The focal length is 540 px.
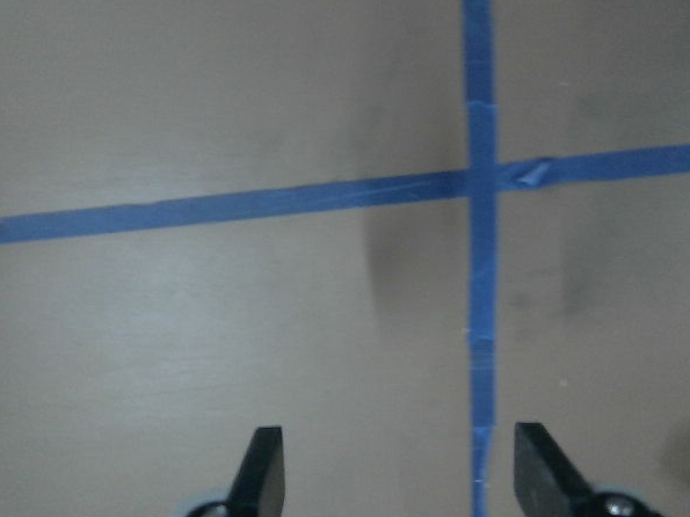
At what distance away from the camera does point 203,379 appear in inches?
8.45

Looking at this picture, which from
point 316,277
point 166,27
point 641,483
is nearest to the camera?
point 166,27

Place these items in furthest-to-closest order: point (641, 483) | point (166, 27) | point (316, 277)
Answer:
point (641, 483) → point (316, 277) → point (166, 27)

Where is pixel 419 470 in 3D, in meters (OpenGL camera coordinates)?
(0.031, -0.089, -0.226)

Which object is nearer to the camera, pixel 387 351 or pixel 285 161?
pixel 285 161

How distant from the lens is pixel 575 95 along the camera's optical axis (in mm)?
176

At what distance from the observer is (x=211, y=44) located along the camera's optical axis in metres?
0.175

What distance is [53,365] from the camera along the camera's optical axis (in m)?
0.214

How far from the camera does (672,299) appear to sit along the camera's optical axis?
19.8 centimetres

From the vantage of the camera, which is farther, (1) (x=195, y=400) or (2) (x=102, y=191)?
(1) (x=195, y=400)

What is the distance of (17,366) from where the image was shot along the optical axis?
0.215 metres

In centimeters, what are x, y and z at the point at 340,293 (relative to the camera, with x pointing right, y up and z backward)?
(-0.2, -1.3, -20.1)

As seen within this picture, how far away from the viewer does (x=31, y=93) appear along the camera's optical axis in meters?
0.181

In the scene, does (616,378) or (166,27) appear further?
(616,378)

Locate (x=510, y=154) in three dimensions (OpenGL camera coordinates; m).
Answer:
(0.057, 0.035, -0.183)

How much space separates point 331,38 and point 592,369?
0.156 meters

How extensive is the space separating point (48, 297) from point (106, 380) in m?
0.040

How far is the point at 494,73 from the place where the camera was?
17.5 cm

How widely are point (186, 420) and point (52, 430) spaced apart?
0.184 feet

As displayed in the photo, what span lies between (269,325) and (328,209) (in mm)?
51

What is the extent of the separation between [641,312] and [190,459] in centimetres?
18.9

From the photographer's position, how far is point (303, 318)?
0.672 feet

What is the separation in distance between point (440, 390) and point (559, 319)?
0.053 metres
